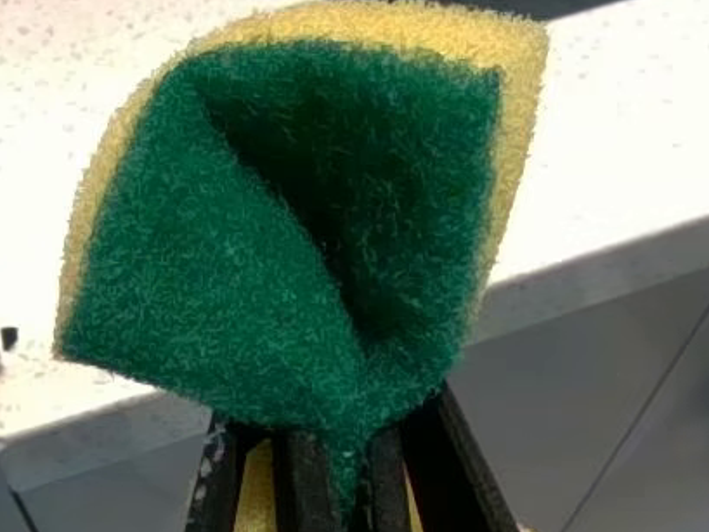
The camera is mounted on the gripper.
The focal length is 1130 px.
**Question:** Does the point at 18,395 lie farther from the camera than the point at 113,35?
**Answer:** No.

**Question:** Estimate the distance between the camera and the point at 668,175. Measure in m. Leave out the unit.
**Answer:** 0.408

**Question:** Camera-to-point at 585,357 range? Measure in m. Leave out the unit.
**Answer:** 0.509

**Question:** Estimate how far from the lens the point at 33,399 is. Measure in m. Leave out the unit.
**Answer:** 0.332

**Question:** What distance is there between the point at 585,357 and the point at 26,389? Measure in m. Leave out the unit.
**Answer:** 0.266

